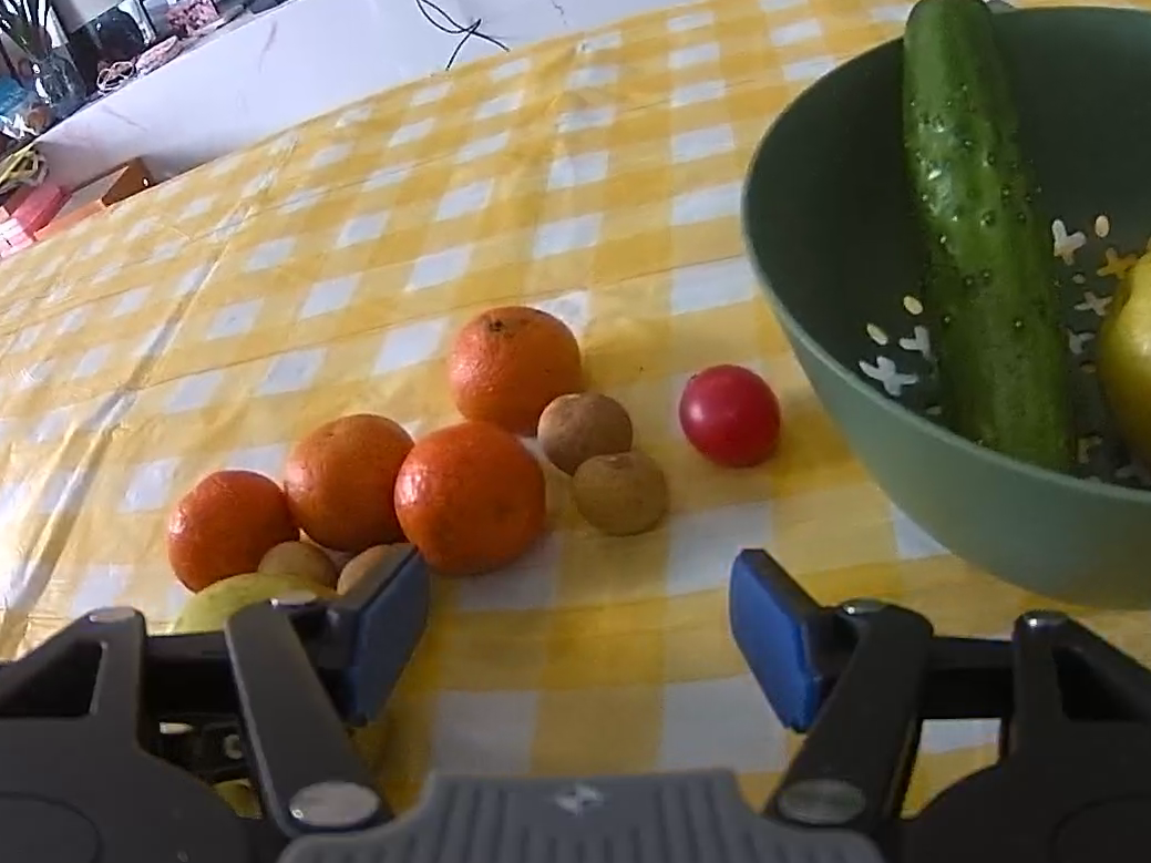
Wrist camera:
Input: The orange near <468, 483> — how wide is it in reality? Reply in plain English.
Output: Side to side, the width of the orange near <468, 483> is about 4.2 centimeters.
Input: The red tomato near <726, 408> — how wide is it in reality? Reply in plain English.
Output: Side to side, the width of the red tomato near <726, 408> is about 2.9 centimeters.
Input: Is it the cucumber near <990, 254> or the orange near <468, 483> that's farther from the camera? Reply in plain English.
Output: Measured from the camera, the farther of the cucumber near <990, 254> and the orange near <468, 483> is the orange.
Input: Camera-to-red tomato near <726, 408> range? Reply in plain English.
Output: The camera is separated from the red tomato near <726, 408> by 23.5 centimeters.
